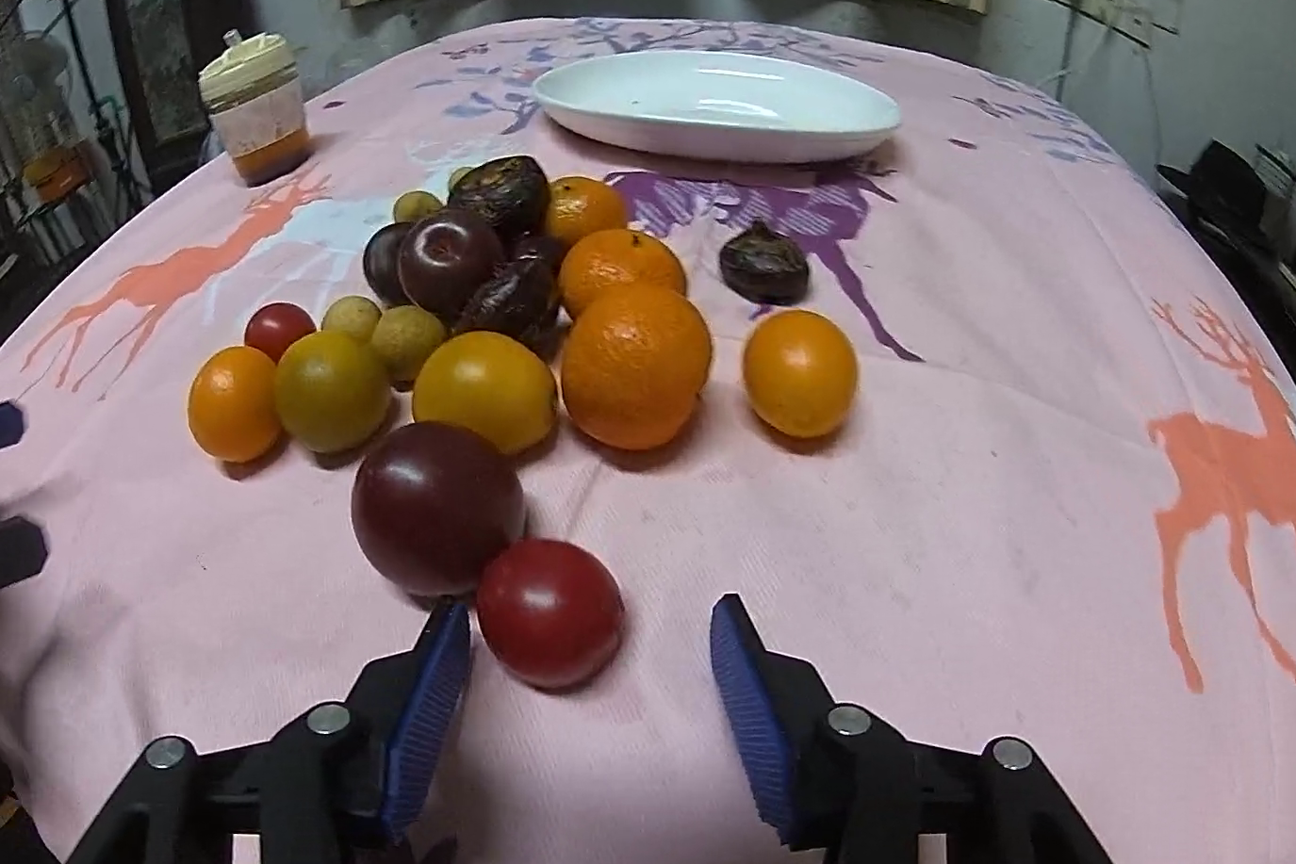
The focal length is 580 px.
If a radar at the camera scanned the scene, which of the red cherry tomato at <549, 604> or the cream lid at <250, 60> would give the longer echo delay? -> The cream lid.
Tap the red cherry tomato at <549, 604> on its right side, camera view. Does the red cherry tomato at <549, 604> end up closer or farther, relative to the cream lid at <250, 60>? -> Closer.
Calling sorted(objects, key=lambda o: o.y) on pixel coordinates with y pointing down, which is last, the smooth orange fruit at <800, 366> or the cream lid at <250, 60>? -> The smooth orange fruit.
To reach the cream lid at <250, 60> starting at the smooth orange fruit at <800, 366>, which would be the wrong way to move in the image, right or left? -> Right.
Were the two exactly the same model, which would appear bigger in this gripper's view, the red cherry tomato at <549, 604> or the cream lid at <250, 60>? -> The red cherry tomato.
Suppose a bug flipped the camera feed horizontally. Would the red cherry tomato at <549, 604> then show up to the right or left of the smooth orange fruit at <800, 366>? -> Right.
